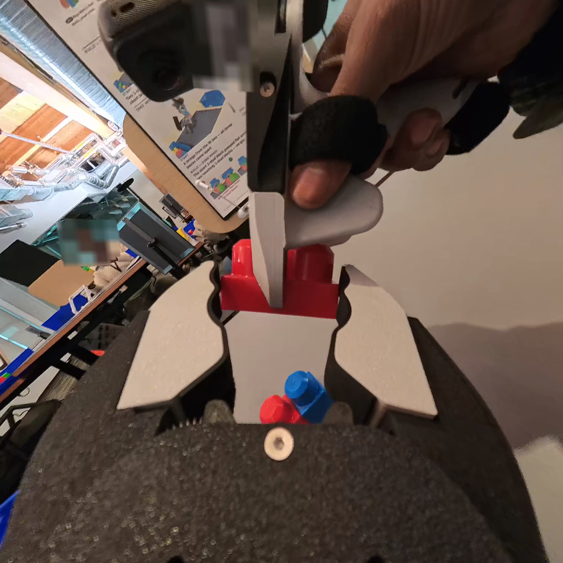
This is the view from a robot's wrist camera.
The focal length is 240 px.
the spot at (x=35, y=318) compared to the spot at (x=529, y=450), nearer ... the spot at (x=529, y=450)
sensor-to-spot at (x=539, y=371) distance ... 168 millimetres
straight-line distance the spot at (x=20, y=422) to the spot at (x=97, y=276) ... 1110 millimetres
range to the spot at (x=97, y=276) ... 2024 millimetres
